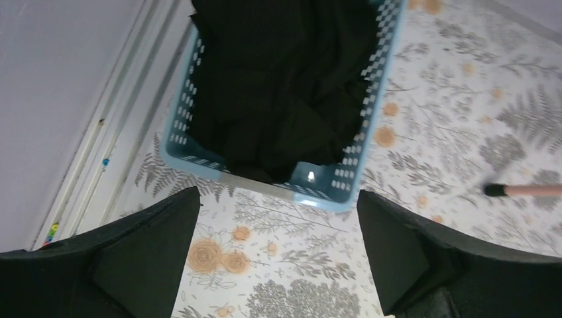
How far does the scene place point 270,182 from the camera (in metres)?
0.297

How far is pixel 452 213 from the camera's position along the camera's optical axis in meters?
0.405

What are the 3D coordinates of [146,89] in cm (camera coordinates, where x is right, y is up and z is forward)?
(-18.1, 9.7, 37.7)

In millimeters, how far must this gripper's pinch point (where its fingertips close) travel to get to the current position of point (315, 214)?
245

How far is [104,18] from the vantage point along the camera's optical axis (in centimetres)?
35.0

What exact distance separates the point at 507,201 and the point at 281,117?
1.201ft

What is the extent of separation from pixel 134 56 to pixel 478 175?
0.512m

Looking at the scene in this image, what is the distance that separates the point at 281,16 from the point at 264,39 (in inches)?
1.06

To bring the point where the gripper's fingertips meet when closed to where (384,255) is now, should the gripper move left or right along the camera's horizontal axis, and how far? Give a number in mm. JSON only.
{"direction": "right", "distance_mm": 43}

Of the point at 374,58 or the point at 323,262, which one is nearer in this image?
the point at 374,58

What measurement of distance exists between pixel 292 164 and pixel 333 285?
0.185 m

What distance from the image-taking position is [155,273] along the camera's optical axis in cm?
10.1

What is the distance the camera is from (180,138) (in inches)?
12.54

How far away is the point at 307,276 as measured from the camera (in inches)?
15.06

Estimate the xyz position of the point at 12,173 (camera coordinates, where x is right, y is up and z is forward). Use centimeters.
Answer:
(-30.8, -1.3, 32.2)

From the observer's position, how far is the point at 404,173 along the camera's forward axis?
0.397 metres

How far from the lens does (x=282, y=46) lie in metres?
0.268

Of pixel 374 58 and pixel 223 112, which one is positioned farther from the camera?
pixel 374 58

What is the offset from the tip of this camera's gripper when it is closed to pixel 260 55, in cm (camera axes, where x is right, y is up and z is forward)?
(-1.8, 11.8, 11.5)

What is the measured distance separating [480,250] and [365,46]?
29.0 centimetres

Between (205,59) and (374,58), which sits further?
(374,58)

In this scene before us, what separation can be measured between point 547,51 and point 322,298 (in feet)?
1.608

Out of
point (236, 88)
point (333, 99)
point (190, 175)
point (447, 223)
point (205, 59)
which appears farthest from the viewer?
point (447, 223)

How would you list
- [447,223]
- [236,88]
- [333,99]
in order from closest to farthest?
[236,88], [333,99], [447,223]

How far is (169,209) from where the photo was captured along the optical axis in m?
0.113

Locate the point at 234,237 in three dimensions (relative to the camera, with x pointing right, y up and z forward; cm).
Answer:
(-6.3, -9.9, 37.3)

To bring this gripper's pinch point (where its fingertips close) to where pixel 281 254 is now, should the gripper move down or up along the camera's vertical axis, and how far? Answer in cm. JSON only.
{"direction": "down", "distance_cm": 10.4}
